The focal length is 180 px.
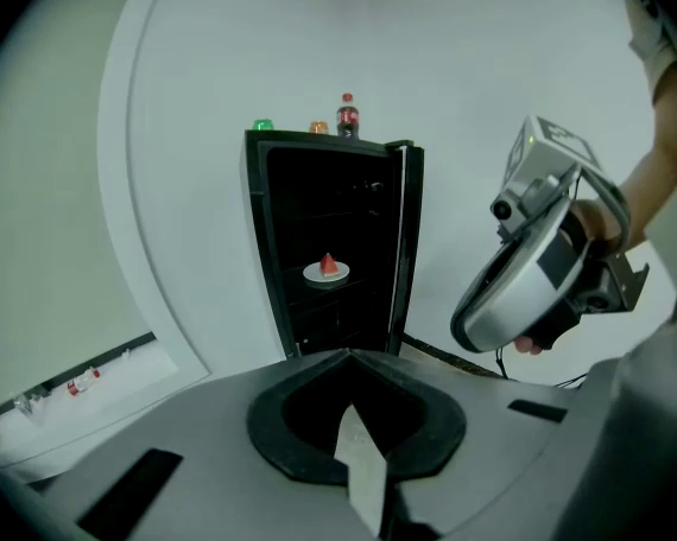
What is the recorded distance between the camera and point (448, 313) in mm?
804

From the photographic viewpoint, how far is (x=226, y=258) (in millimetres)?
587

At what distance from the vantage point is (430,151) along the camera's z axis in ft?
2.028

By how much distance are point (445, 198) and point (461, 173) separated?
0.121 metres

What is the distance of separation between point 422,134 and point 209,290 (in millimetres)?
1057

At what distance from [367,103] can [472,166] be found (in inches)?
23.55

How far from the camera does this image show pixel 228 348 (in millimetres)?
673

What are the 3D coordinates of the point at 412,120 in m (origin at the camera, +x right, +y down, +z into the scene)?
(0.323, -0.664, 0.610)

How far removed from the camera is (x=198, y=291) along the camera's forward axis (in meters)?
0.545

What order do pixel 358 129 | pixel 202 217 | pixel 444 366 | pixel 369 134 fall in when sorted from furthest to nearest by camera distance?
pixel 444 366, pixel 369 134, pixel 202 217, pixel 358 129

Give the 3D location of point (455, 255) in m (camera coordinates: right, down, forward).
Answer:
(0.512, -0.063, 0.697)

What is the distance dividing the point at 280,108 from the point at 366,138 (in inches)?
17.43

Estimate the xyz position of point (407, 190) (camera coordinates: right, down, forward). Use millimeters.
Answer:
(176, -205, 413)

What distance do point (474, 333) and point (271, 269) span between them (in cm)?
33.4

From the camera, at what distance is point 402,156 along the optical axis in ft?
1.272

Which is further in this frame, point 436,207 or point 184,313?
point 436,207

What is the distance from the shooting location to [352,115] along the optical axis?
0.379m

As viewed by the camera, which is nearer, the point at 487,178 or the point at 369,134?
the point at 487,178

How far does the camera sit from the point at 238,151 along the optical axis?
499 mm

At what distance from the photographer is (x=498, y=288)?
2.66 inches

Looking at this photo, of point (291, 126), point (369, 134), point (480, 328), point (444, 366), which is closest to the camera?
point (480, 328)

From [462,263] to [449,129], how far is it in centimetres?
57.1

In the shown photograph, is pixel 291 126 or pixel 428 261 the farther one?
pixel 428 261
